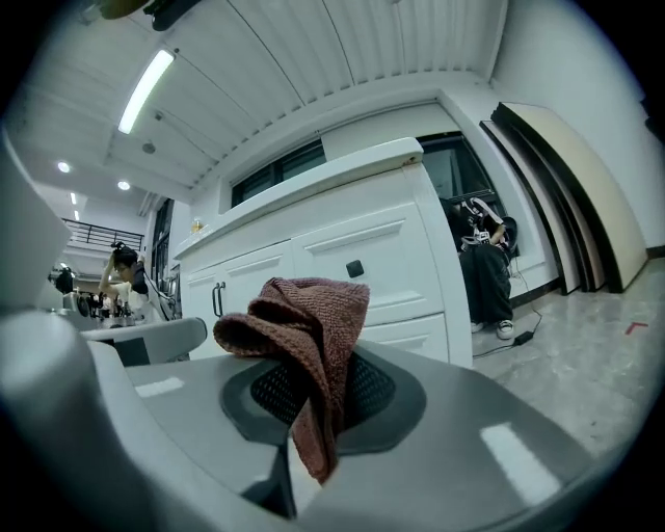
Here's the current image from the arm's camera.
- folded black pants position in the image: No folded black pants in this image.
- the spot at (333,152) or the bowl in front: Not in frame.
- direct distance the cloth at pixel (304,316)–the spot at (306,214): 321 mm.
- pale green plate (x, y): Not visible.
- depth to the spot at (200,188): 2350 mm.
